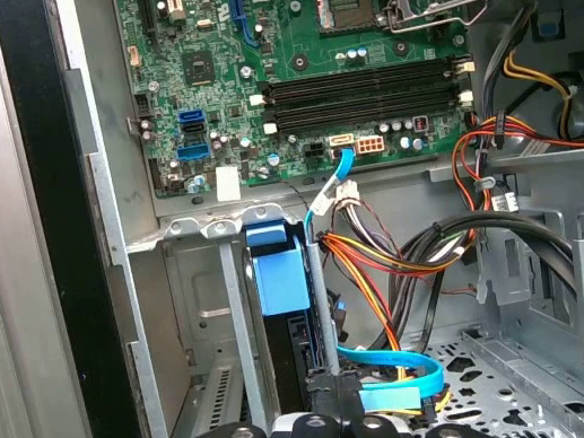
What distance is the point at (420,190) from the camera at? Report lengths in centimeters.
35.4 cm
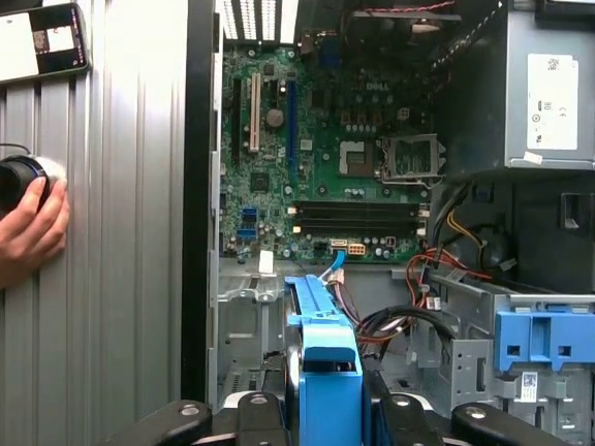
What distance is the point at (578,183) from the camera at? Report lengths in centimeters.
37.4 cm
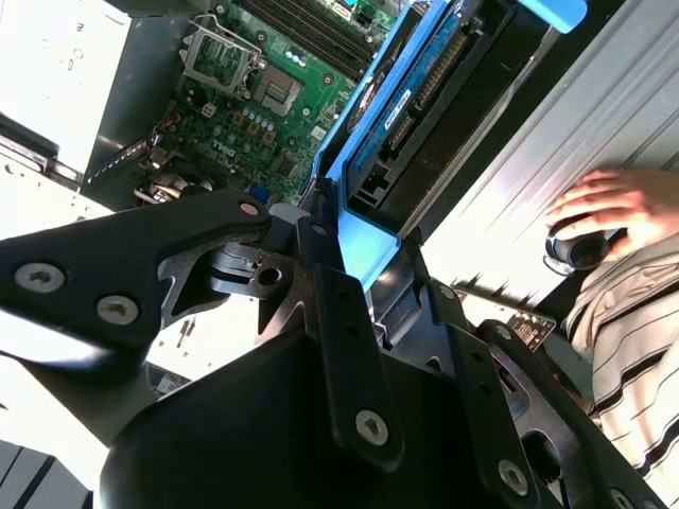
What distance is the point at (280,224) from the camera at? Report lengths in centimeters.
11.9 cm
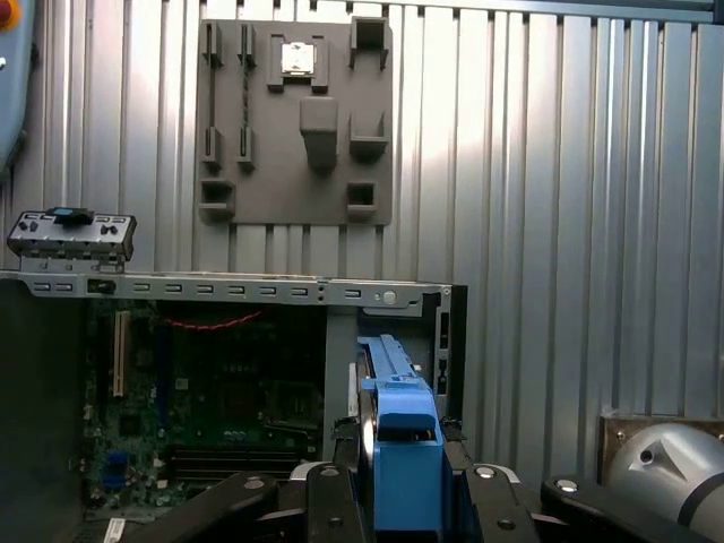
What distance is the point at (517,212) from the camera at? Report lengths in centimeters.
50.2 cm
